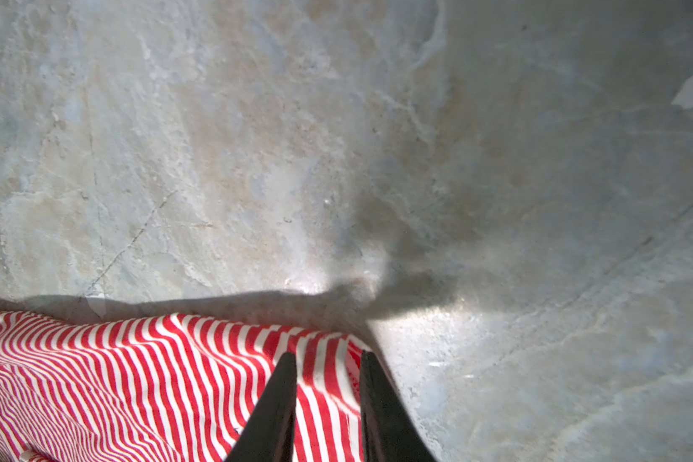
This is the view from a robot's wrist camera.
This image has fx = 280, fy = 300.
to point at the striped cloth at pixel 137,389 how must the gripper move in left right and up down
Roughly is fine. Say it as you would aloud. Left eleven centimetres; down eight centimetres
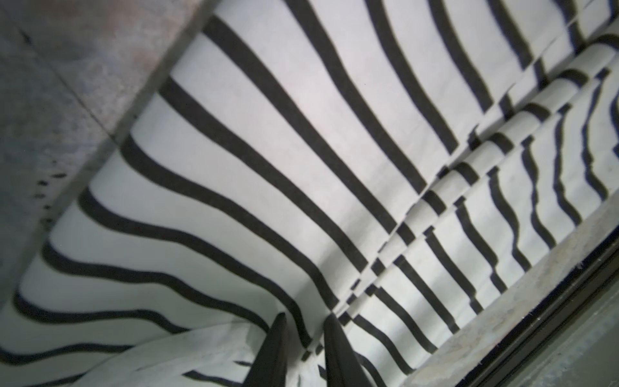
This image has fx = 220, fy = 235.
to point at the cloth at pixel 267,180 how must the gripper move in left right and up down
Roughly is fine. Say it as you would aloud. Left one centimetre; up six centimetres
